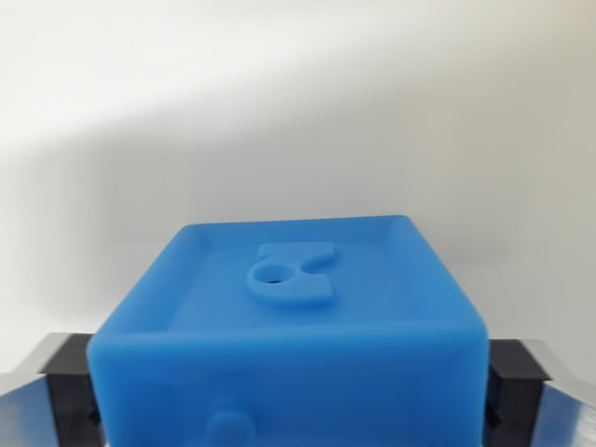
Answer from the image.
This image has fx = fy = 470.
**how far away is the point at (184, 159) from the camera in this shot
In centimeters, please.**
10.5 centimeters

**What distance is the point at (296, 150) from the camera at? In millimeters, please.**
104 millimeters

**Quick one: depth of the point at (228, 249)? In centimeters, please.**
10.2 centimeters

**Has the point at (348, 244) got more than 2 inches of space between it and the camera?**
yes

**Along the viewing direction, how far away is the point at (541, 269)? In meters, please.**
0.112 meters

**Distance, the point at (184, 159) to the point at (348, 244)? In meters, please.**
0.041 meters

